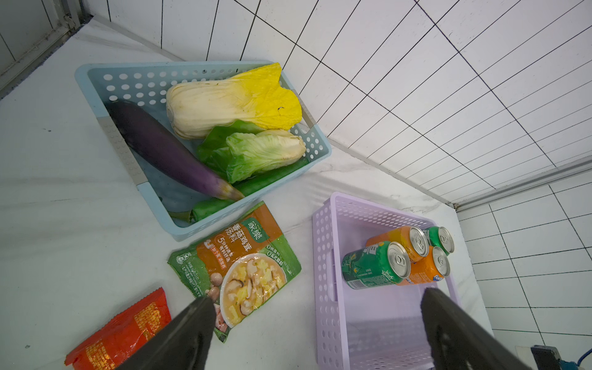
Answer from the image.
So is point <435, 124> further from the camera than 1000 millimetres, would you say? No.
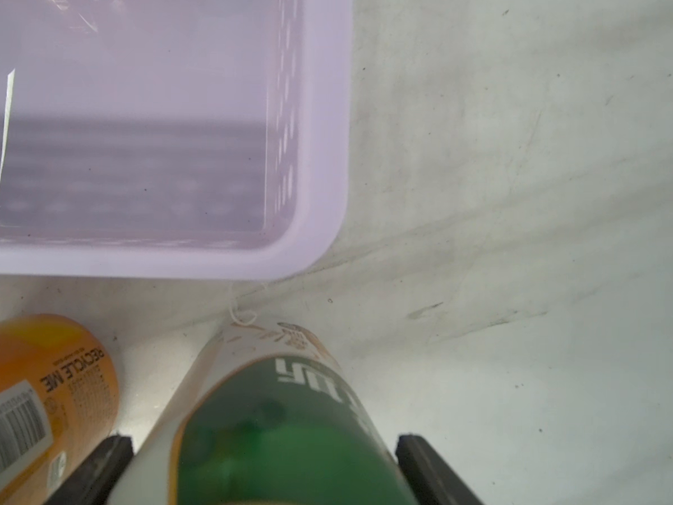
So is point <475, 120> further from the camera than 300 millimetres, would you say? No.
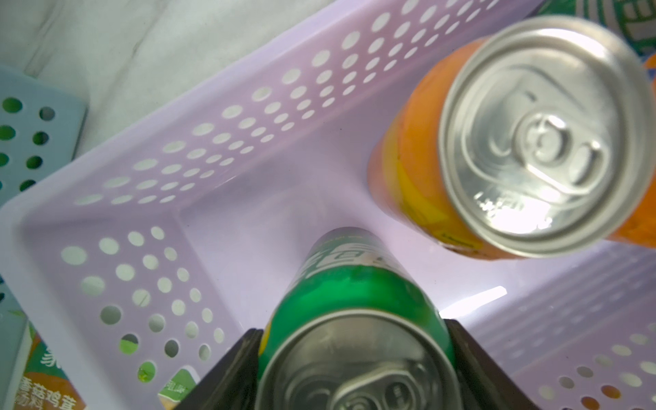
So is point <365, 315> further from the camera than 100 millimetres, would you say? No.
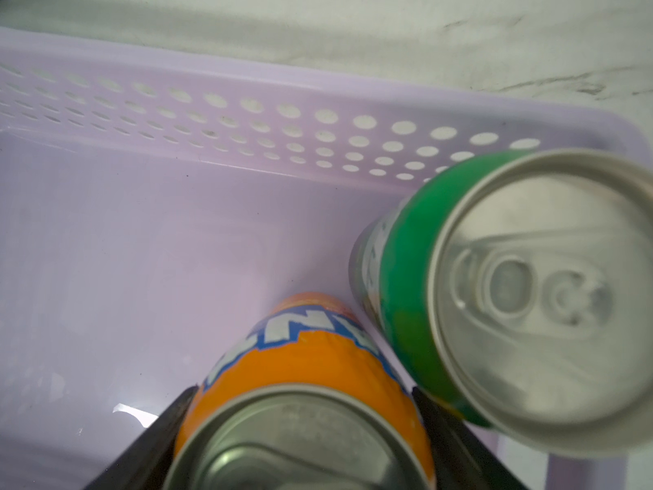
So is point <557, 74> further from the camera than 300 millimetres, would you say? No.
